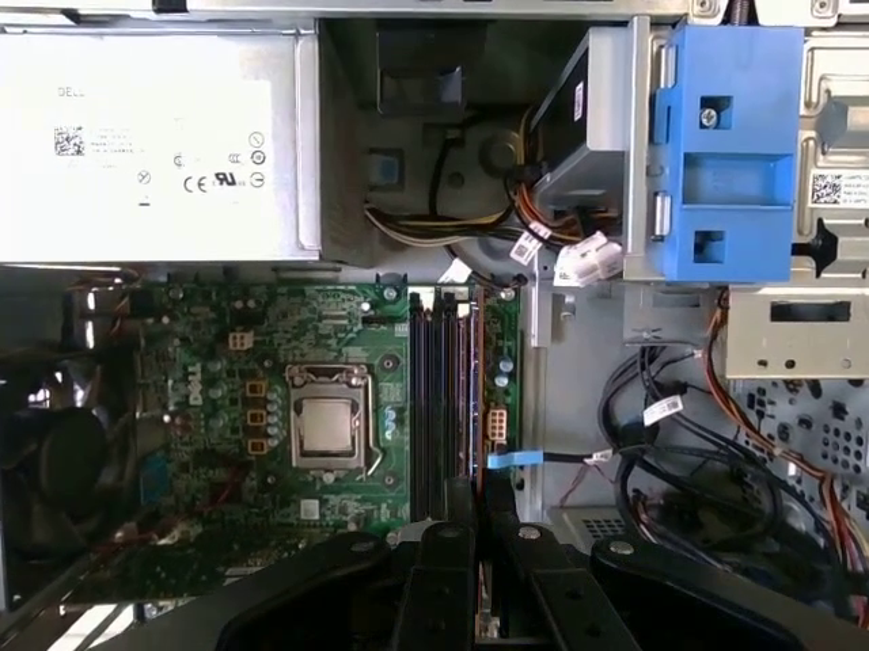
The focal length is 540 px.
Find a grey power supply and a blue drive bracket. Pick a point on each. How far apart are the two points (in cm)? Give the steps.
Grey power supply: pixel (150, 137), depth ~ 18.3 cm
Blue drive bracket: pixel (721, 148), depth ~ 17.3 cm
Offset across the image ~ 19.1 cm
Depth offset = 18.3 - 17.3 = 1.0 cm
Total distance = sqrt(offset across the image**2 + depth offset**2) = sqrt(19.1**2 + 1.0**2) = 19.1 cm
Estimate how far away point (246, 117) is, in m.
0.182
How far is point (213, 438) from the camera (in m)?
0.339
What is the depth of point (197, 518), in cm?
34.5
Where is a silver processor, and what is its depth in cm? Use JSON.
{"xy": [326, 426], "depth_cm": 33.4}
